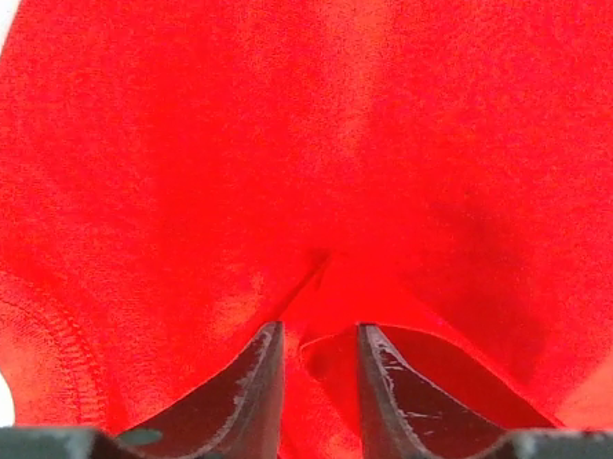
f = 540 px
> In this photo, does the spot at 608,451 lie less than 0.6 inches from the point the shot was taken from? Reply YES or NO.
NO
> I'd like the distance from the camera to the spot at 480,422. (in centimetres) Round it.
Approximately 8 centimetres
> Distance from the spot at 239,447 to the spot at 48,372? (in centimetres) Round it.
Approximately 10 centimetres
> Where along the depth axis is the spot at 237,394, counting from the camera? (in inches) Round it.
Approximately 4 inches
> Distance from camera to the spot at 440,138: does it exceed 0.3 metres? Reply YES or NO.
NO
